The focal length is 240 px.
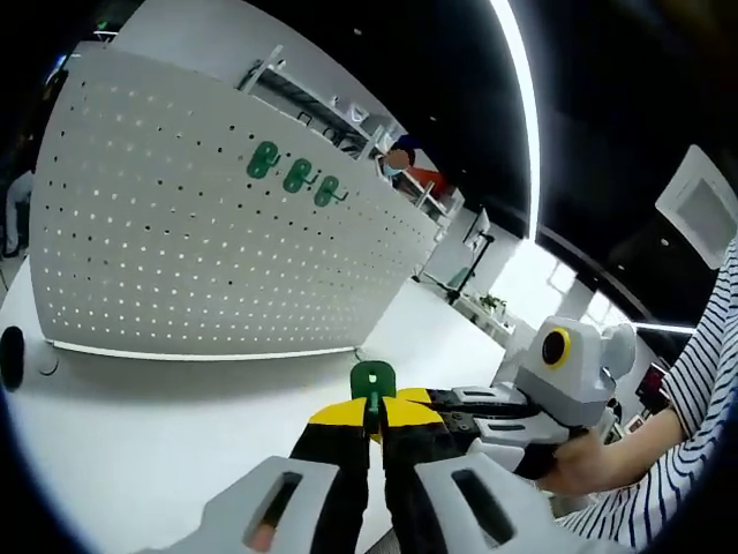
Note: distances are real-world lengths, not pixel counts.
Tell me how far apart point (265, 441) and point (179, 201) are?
12.64 inches

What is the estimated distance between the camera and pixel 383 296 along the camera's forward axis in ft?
1.838

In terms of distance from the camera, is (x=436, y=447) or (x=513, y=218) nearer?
(x=436, y=447)

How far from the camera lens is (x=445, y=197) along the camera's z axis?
4603 millimetres

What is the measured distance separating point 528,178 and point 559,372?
4.000 metres

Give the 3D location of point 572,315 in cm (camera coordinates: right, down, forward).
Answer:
(450.0, 70.0, 404.5)

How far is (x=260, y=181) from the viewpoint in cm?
24.2

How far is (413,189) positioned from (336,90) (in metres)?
1.963

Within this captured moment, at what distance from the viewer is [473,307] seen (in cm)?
320.0

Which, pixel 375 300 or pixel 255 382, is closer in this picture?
pixel 255 382

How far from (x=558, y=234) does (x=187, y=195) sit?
5.571 m

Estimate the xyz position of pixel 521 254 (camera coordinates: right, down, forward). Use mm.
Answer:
(3462, -684, 4818)

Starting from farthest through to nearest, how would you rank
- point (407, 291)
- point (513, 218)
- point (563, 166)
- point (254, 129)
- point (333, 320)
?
point (513, 218) > point (563, 166) > point (407, 291) > point (333, 320) > point (254, 129)

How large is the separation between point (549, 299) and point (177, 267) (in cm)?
591.5

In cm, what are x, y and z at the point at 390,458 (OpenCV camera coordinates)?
(0.6, 5.1, 5.8)

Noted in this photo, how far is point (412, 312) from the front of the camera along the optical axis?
3.990ft

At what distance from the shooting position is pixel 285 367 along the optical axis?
0.427 meters

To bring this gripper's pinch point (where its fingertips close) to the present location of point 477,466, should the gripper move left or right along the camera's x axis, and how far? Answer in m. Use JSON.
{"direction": "right", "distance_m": 0.031}

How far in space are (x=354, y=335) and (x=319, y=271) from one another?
0.240m

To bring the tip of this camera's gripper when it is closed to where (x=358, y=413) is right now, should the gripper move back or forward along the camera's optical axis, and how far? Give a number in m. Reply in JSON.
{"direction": "back", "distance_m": 0.036}

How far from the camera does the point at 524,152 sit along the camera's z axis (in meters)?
2.428

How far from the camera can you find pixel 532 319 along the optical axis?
14.785 feet

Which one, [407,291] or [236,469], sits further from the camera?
[407,291]

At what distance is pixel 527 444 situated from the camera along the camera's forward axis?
91mm

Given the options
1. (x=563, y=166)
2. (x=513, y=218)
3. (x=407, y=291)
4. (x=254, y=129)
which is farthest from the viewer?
(x=513, y=218)

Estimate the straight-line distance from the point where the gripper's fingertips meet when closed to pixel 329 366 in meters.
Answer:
0.412

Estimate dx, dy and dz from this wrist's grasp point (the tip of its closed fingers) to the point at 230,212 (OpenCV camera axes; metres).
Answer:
(-0.159, -0.132, 0.114)
